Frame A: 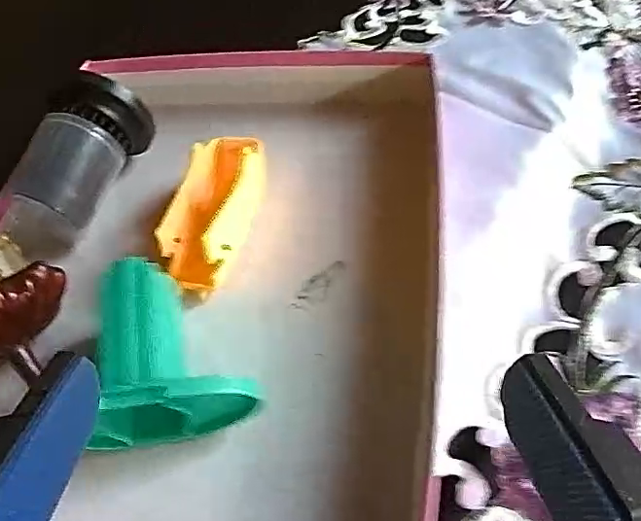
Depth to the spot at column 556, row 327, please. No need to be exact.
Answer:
Maybe 220 millimeters.
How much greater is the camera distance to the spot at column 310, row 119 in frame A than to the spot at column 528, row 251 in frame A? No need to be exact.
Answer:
Around 45 millimeters deeper.
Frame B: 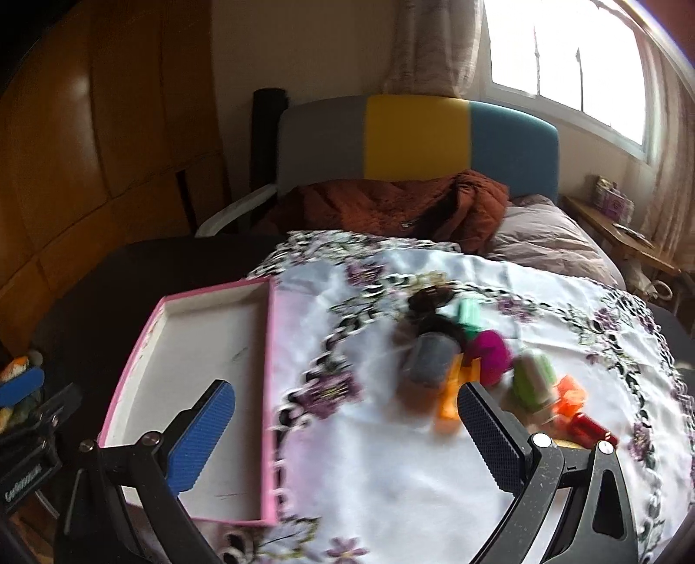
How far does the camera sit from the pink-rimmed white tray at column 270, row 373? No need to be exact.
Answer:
I'd estimate 227 millimeters.
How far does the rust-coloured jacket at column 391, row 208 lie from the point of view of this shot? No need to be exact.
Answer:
It's roughly 694 millimeters from the lens.
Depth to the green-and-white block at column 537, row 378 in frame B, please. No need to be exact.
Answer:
The depth is 192 millimeters.
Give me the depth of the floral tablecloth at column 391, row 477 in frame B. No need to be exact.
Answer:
Roughly 175 millimeters from the viewpoint.
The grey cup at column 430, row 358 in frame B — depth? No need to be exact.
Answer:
Close to 226 millimeters.
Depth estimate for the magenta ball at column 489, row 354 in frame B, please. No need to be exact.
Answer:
I'd say 231 millimeters.
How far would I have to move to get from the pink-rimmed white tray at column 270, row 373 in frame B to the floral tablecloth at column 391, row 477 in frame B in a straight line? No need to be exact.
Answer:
137 millimeters or so.
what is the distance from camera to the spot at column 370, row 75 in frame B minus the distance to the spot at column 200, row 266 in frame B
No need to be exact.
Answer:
It's 390 millimeters deeper.
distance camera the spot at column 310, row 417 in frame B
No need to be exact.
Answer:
223 millimeters, roughly.
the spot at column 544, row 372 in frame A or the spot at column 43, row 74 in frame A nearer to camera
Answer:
Closer: the spot at column 544, row 372 in frame A
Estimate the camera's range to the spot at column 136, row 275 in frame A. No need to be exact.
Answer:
I'd say 202 millimeters.
